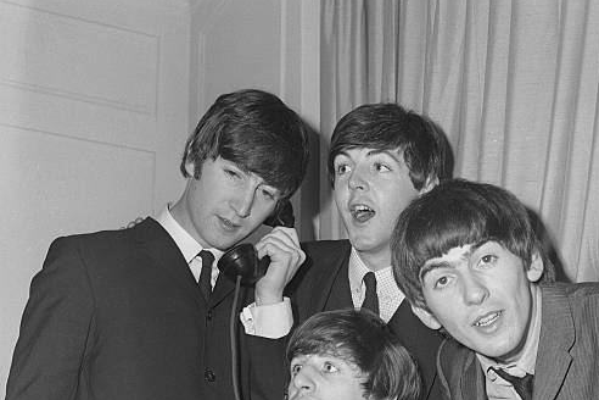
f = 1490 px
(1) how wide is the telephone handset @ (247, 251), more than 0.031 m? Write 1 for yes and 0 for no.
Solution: 1
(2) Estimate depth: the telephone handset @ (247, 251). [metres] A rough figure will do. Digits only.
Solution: 2.7
